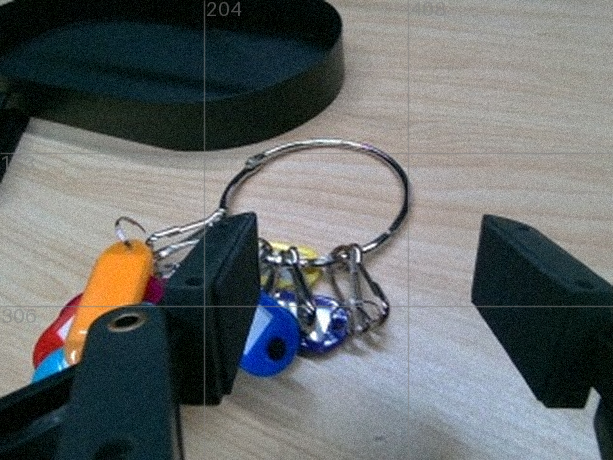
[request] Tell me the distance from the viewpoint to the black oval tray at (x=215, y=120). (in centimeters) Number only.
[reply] 21.6
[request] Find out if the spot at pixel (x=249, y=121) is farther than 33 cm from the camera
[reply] no
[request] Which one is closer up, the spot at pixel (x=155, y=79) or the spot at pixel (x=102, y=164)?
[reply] spot at pixel (x=102, y=164)
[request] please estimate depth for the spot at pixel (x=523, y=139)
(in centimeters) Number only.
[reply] 20.8
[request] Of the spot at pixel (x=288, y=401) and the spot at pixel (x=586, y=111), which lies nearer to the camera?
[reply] spot at pixel (x=288, y=401)
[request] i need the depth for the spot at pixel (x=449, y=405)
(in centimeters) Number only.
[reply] 12.7
